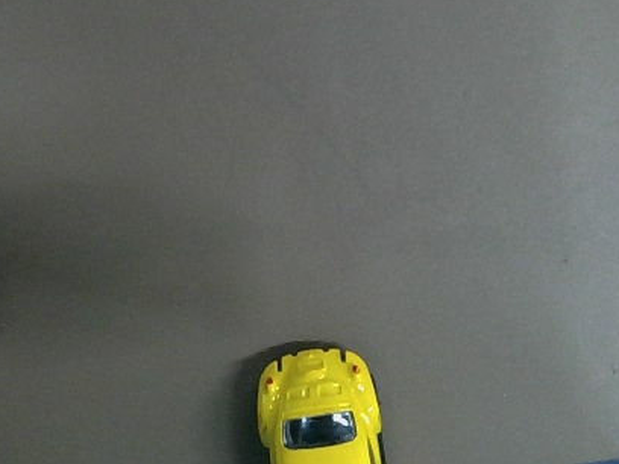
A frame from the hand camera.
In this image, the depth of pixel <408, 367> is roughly 0.272 m.
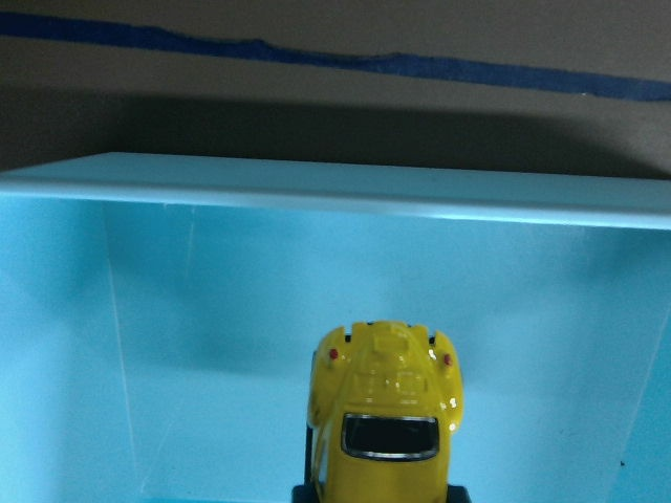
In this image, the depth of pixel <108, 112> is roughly 0.233 m.
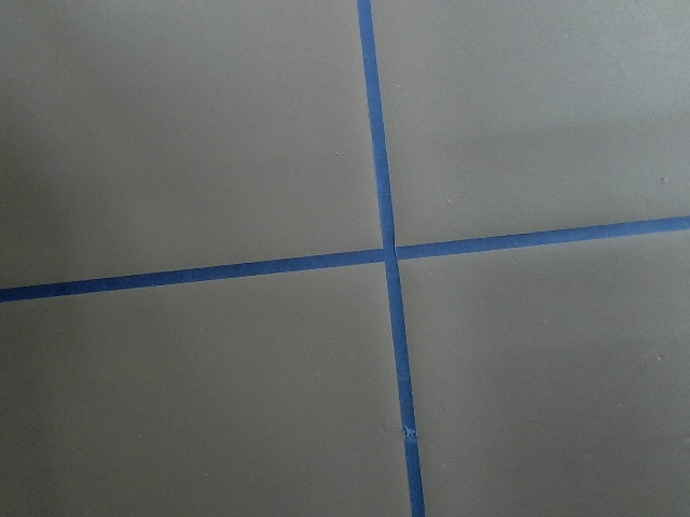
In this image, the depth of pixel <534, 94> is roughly 0.373 m.
